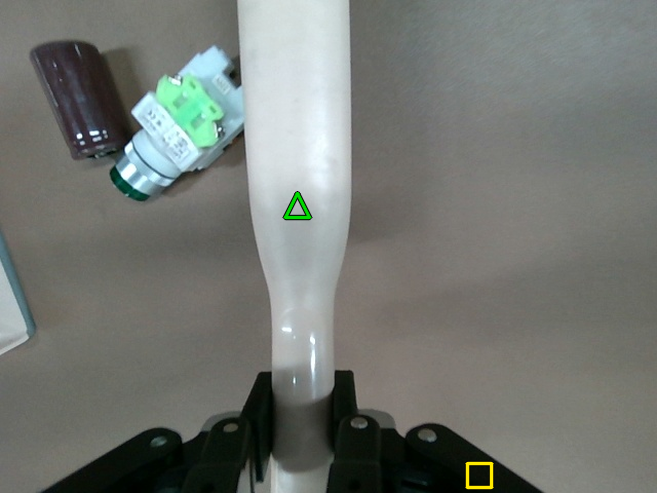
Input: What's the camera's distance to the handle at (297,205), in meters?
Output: ~0.146 meters
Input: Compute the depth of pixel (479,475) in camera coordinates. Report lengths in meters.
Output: ~0.092 meters
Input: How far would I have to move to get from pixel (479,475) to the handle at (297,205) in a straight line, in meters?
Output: ~0.099 meters
